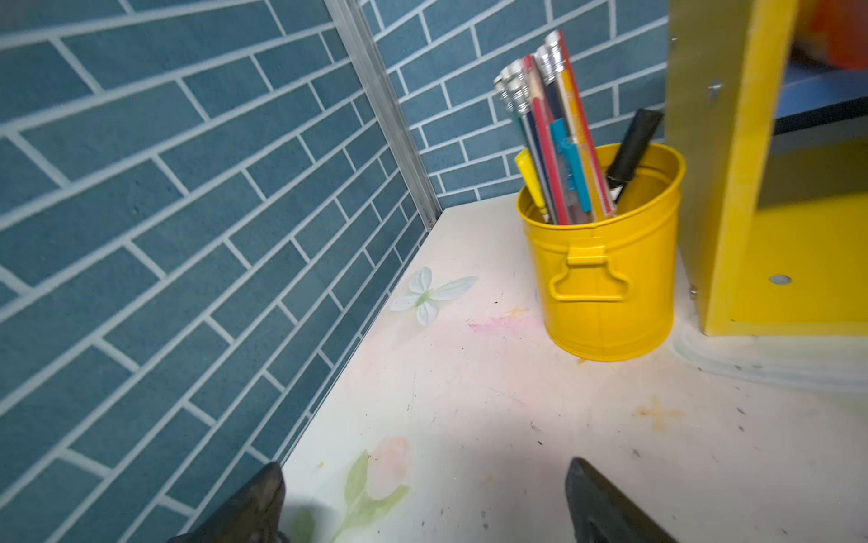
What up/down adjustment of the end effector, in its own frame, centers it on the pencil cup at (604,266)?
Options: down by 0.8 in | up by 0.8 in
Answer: up by 0.8 in
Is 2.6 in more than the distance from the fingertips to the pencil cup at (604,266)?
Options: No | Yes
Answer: No
